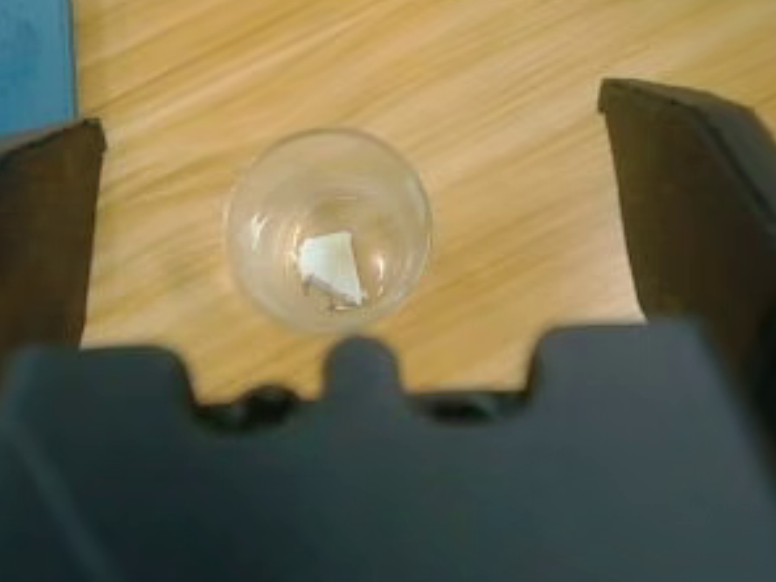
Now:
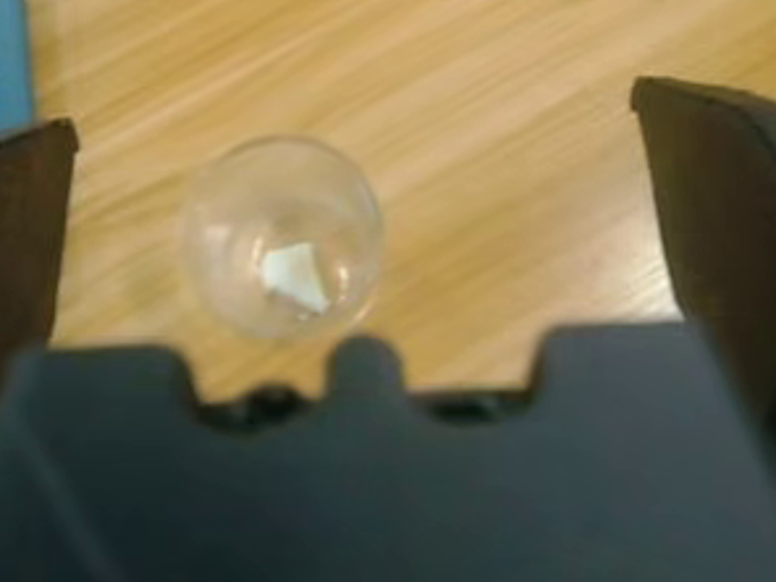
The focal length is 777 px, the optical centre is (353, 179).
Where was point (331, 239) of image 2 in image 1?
[371, 228]
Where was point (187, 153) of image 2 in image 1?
[228, 134]
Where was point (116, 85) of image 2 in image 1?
[159, 60]
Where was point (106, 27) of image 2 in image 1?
[150, 0]
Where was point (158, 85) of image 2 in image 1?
[201, 62]
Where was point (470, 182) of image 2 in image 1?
[516, 178]
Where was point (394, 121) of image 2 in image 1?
[440, 112]
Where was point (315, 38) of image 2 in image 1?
[363, 21]
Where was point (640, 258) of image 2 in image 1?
hidden
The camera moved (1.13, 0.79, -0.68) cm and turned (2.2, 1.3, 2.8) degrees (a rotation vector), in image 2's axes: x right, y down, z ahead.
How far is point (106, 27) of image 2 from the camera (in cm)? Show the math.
Same point in image 1: (150, 0)
Lens distortion: small
With the camera's turn undone = (150, 0) rotated by (-2.2, -1.3, -2.8) degrees = (125, 41)
Shift in x = 125 - 106 = 19 px
Pixels from centre = 125 - 353 = -228 px
Depth = (focal length * move right - pixels from centre * move ahead) / shift = (777 * 1.13 - (-228) * (-0.68)) / 19 = (878.01 - 155.04) / 19 = 722.97 / 19 = 38.1 cm
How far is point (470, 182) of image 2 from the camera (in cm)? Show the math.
Same point in image 1: (516, 178)
Lens distortion: small
With the camera's turn undone = (516, 178) rotated by (-2.2, -1.3, -2.8) degrees = (498, 200)
Shift in x = 498 - 470 = 28 px
Pixels from centre = 498 - 353 = 145 px
Depth = (focal length * move right - pixels from centre * move ahead) / shift = (777 * 1.13 - 145 * (-0.68)) / 28 = (878.01 - (-98.6)) / 28 = 976.61 / 28 = 34.9 cm
